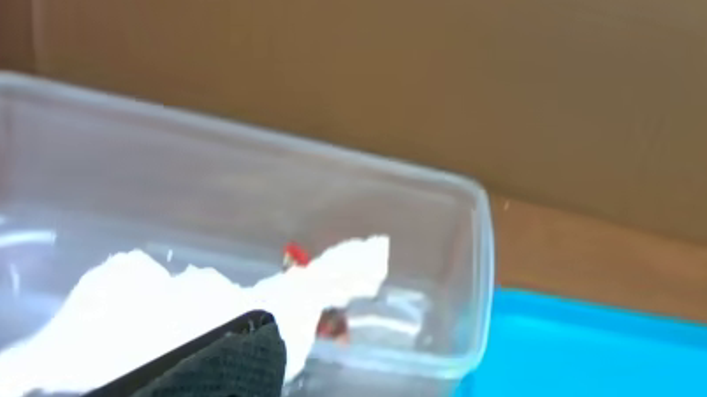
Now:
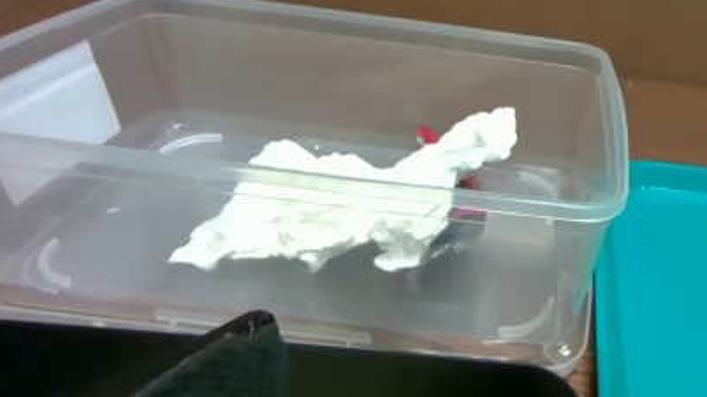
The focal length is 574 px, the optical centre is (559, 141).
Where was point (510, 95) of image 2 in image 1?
[385, 219]
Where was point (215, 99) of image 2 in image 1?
[55, 193]
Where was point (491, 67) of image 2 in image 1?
[370, 192]
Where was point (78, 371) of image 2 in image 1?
out of view
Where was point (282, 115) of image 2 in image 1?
[129, 214]
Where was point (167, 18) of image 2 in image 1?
[16, 104]
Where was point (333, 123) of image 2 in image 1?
[191, 230]
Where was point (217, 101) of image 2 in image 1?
[57, 195]
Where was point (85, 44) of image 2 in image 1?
out of view
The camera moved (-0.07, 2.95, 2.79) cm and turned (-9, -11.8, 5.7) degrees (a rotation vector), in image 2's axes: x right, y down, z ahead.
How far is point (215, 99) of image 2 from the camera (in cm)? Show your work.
Same point in image 1: (55, 193)
Lens distortion: too large to triangulate
Depth: about 40.1 cm
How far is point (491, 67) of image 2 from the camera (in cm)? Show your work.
Same point in image 1: (370, 192)
Lens distortion: small
With the camera's turn undone = (370, 192) rotated by (9, 11.8, -5.7) degrees = (496, 113)
Shift in y = 113 - 67 = 46 px
Pixels from centre = 113 - 141 = -28 px
Depth = (focal length * move down - pixels from centre * move ahead) / shift = (574 * 2.95 - (-28) * 2.79) / 46 = (1693.3 - (-78.12)) / 46 = 1771.42 / 46 = 38.5 cm
